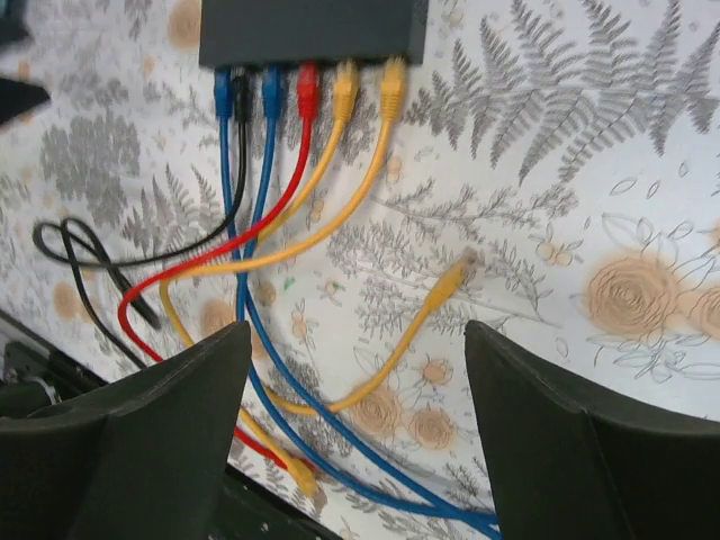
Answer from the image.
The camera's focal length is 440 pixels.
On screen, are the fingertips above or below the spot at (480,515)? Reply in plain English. In the picture, the fingertips are above the spot at (480,515).
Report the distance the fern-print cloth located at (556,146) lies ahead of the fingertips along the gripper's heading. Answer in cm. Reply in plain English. The forward offset of the fern-print cloth located at (556,146) from the gripper's fingertips along the gripper's axis is 12.4 cm.
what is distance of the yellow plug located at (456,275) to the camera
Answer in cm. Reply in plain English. The distance between the camera and the yellow plug located at (456,275) comes out to 26.5 cm.
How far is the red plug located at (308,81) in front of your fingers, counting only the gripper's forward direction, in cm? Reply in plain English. Counting only the direction the gripper points, the red plug located at (308,81) is ahead of the jaw tips by 19.2 cm.
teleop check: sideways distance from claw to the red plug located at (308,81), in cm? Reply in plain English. The side-to-side move that centers the gripper on the red plug located at (308,81) is 3.2 cm to the left.
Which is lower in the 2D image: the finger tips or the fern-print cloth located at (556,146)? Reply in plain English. The finger tips are lower in the 2D image.
